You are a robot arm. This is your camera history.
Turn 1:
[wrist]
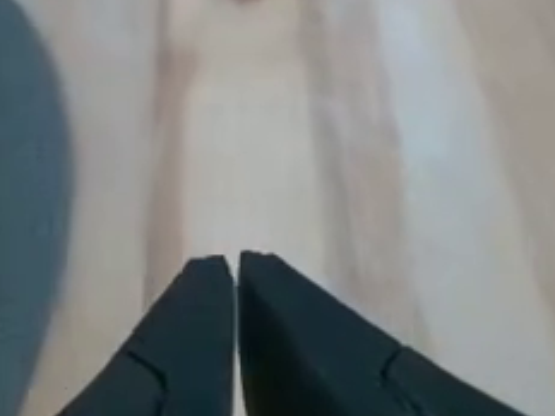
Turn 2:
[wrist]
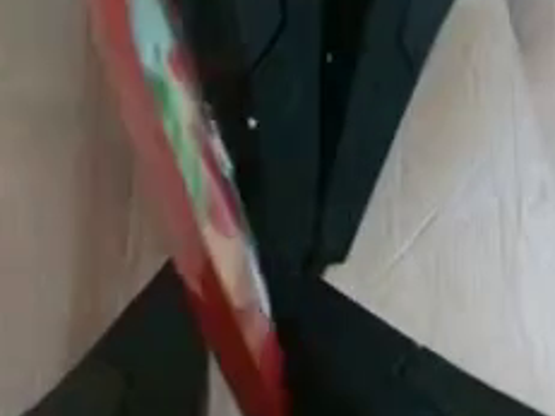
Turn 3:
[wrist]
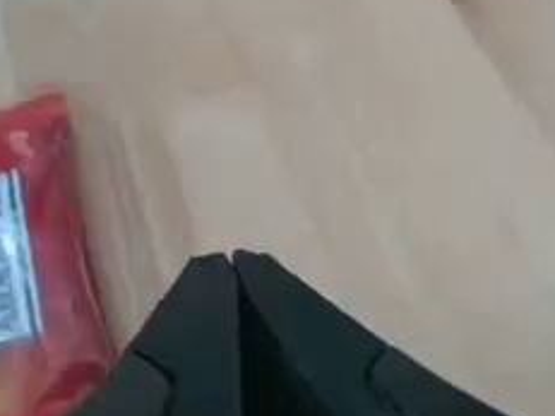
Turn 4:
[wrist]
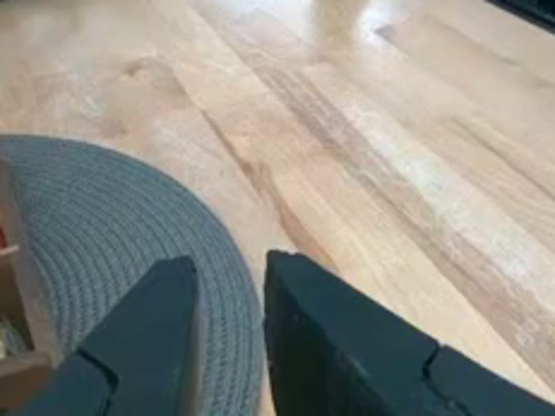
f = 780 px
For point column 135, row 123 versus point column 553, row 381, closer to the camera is point column 553, row 381.
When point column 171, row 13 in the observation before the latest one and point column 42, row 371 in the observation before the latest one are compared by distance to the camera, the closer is point column 42, row 371 in the observation before the latest one.
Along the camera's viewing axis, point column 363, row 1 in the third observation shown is 173 mm out.
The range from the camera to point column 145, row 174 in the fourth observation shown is 407 mm.
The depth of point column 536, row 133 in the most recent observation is 419 mm.
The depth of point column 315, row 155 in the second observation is 104 mm.
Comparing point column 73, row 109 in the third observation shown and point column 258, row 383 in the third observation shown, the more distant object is point column 73, row 109 in the third observation shown.
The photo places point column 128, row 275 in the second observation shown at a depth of 117 mm.
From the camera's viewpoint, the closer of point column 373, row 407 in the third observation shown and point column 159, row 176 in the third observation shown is point column 373, row 407 in the third observation shown.
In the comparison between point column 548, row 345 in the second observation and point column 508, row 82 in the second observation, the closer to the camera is point column 548, row 345 in the second observation.
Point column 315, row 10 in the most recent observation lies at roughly 575 mm from the camera.
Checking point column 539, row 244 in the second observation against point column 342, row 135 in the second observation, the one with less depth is point column 342, row 135 in the second observation.
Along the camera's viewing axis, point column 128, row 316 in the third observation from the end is 84 mm out.
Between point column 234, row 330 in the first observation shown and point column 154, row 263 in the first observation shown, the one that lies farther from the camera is point column 154, row 263 in the first observation shown.
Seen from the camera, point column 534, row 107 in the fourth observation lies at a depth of 442 mm.
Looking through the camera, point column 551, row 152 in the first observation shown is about 202 mm away.
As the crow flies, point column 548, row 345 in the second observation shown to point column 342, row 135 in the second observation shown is 64 mm.
